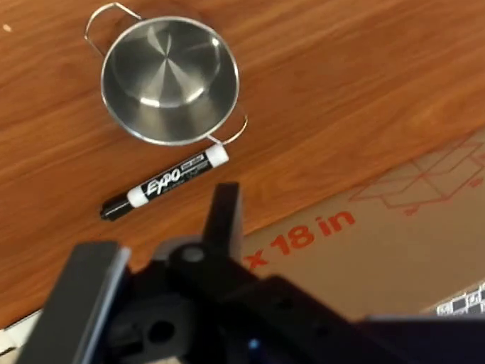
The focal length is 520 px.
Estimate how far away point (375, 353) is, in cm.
7.6
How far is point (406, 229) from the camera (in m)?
0.458
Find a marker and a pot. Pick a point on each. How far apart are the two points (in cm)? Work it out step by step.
Marker: pixel (174, 180), depth ~ 45.0 cm
Pot: pixel (166, 123), depth ~ 40.4 cm
Difference across the image ~ 4.8 cm
Depth difference = 45.0 - 40.4 = 4.6 cm
Distance = sqrt(difference across the image**2 + depth difference**2) = sqrt(4.8**2 + 4.6**2) = 6.6 cm
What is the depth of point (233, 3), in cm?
40.9
